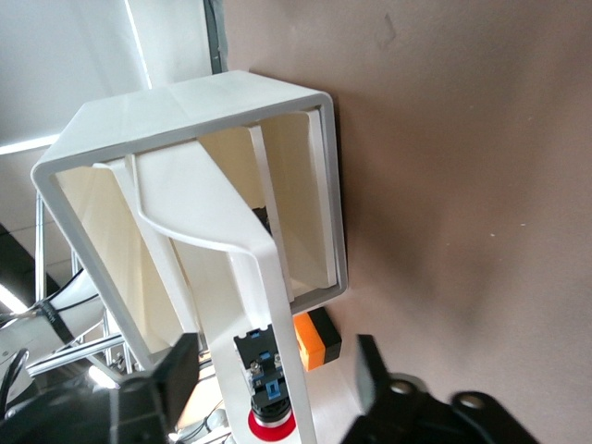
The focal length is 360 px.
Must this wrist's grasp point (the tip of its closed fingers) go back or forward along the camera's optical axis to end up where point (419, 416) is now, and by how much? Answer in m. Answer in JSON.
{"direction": "back", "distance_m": 0.061}

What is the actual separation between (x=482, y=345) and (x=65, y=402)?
28.3 centimetres

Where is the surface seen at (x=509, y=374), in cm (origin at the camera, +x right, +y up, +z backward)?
(15.6, -11.0, -26.4)

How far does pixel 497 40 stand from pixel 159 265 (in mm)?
333

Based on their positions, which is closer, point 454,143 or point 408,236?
point 454,143

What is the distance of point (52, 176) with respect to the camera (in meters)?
0.305

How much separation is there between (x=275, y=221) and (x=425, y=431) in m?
0.337

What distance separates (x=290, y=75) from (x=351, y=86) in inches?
6.34

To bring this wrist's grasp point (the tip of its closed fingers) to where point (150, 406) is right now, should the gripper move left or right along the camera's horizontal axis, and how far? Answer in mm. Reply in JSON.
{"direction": "left", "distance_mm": 33}

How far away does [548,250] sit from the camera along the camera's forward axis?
20.6 cm

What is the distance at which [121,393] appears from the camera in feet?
0.357

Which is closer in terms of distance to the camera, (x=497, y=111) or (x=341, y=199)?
(x=497, y=111)

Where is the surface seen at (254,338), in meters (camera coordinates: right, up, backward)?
(-0.030, -0.075, -0.240)

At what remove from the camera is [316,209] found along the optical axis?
1.594 feet

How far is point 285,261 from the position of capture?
457 millimetres

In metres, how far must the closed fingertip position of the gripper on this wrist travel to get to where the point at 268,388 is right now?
0.092

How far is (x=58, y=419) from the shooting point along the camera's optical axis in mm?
97

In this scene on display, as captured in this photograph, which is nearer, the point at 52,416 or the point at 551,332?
the point at 52,416

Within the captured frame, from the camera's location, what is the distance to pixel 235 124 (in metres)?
0.350

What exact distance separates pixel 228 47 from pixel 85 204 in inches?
20.33

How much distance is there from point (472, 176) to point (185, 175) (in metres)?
0.206

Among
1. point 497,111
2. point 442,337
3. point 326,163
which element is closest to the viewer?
point 497,111

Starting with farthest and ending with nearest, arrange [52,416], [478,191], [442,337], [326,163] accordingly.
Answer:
[326,163] > [442,337] > [478,191] > [52,416]

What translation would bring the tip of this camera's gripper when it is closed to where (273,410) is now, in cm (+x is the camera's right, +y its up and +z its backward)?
(-0.8, -6.9, -9.0)

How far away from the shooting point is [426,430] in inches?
4.01

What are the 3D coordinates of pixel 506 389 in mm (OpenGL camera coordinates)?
(159, -125, -272)

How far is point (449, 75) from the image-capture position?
236 millimetres
